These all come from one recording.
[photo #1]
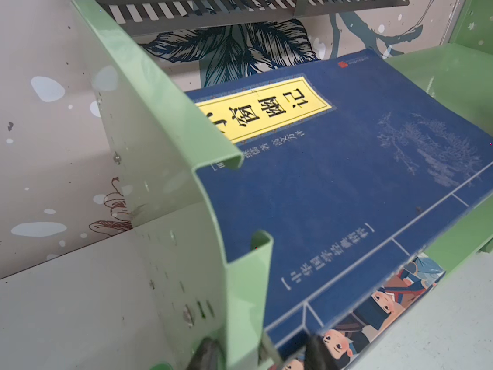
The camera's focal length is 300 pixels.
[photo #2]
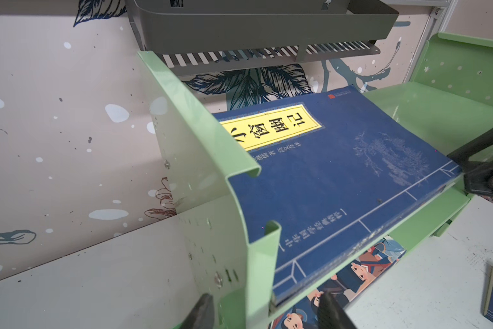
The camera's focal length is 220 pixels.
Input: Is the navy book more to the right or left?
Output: Right.
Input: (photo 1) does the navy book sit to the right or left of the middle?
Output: Right.
